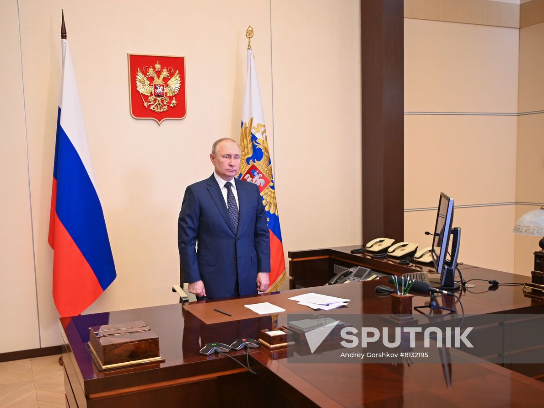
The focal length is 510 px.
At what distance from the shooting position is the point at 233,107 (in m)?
4.75

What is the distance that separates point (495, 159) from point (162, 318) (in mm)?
4764

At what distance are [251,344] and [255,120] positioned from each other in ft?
9.58

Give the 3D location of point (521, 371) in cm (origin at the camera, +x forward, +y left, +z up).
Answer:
(250, -121, -81)

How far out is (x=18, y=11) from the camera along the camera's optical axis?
13.1 ft

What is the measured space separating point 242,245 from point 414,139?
291 cm

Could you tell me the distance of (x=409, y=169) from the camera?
17.8 ft

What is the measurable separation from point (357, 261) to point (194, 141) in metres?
1.78

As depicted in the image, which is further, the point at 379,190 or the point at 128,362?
the point at 379,190

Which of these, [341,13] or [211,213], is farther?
[341,13]

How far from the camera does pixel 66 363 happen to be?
7.44 ft

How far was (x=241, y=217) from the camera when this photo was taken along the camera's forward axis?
10.7ft

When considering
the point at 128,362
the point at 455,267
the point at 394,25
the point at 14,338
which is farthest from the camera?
the point at 394,25

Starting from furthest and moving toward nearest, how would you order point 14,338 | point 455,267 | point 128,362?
point 14,338 → point 455,267 → point 128,362

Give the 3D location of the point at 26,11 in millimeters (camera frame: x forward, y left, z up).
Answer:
(4007, 1930, 1514)

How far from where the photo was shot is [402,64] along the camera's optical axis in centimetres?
494

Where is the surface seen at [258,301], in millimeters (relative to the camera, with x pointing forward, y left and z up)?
(2624, 68, -498)

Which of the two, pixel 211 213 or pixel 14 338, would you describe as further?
pixel 14 338

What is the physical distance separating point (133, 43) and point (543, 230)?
11.2ft

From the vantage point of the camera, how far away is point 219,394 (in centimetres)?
188

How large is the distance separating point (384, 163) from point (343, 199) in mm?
575

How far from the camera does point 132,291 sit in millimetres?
4467

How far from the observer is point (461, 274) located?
127 inches
